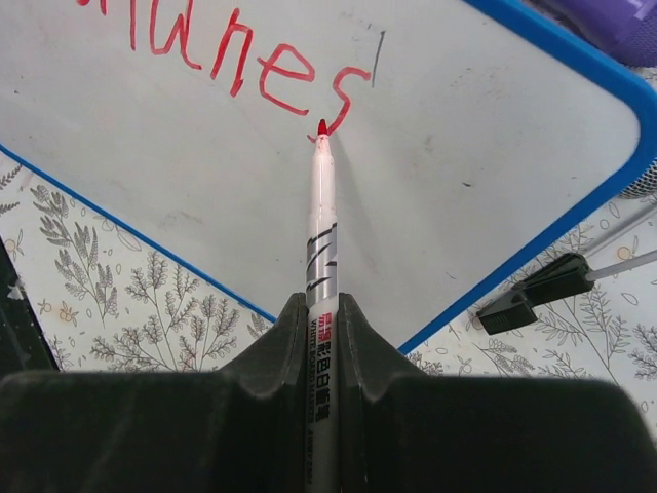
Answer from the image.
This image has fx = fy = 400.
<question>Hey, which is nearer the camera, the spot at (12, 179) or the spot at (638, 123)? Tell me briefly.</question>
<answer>The spot at (638, 123), I think.</answer>
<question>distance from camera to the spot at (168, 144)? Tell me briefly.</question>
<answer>Roughly 0.195 metres.</answer>
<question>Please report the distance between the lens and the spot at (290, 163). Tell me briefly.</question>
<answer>About 0.173 metres.</answer>
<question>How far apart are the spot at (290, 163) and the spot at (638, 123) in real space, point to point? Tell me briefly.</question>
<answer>Close to 0.120 metres.</answer>
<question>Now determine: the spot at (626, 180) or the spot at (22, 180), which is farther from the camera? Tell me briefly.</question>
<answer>Probably the spot at (22, 180).</answer>
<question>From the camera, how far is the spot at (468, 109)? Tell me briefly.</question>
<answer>Approximately 0.129 metres.</answer>
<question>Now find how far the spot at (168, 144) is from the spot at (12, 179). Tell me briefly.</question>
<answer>Close to 0.171 metres.</answer>
